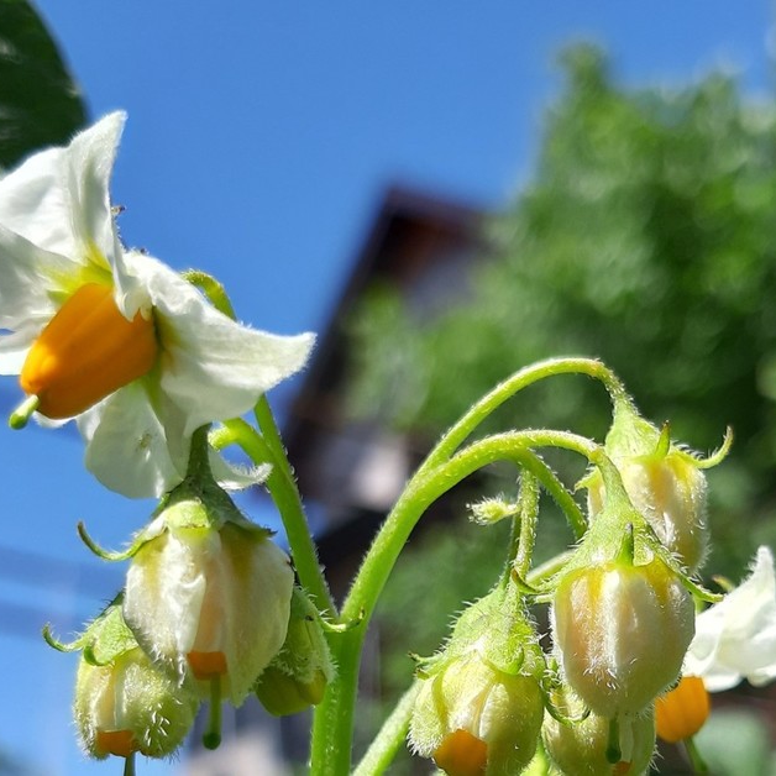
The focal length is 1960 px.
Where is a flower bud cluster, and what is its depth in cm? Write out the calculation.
Pixel: (198, 629)
Edges: (103, 756), (262, 529)
Apparent size = √((262 - 103)² + (756 - 529)²) = 277 px
Real size ≈ 1.7 cm
Depth = focal length · real size / apparent size = 1960 · 1.7 / 277 = 12.0 cm
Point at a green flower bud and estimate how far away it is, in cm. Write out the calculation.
Pixel: (622, 614)
Edges: (615, 489), (618, 716)
Apparent size = √((618 - 615)² + (716 - 489)²) = 227 px
Real size ≈ 1.4 cm
Depth = focal length · real size / apparent size = 1960 · 1.4 / 227 = 12.1 cm
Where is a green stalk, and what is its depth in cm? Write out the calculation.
Pixel: (279, 470)
Edges: (199, 271), (329, 618)
Apparent size = √((329 - 199)² + (618 - 271)²) = 371 px
Real size ≈ 2.5 cm
Depth = focal length · real size / apparent size = 1960 · 2.5 / 371 = 13.2 cm
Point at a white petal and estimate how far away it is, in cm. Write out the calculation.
Pixel: (210, 349)
Edges: (125, 266), (261, 393)
Apparent size = √((261 - 125)² + (393 - 266)²) = 186 px
Real size ≈ 1.2 cm
Depth = focal length · real size / apparent size = 1960 · 1.2 / 186 = 12.6 cm
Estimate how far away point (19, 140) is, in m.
0.129
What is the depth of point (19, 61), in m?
0.128
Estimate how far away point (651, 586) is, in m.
0.124
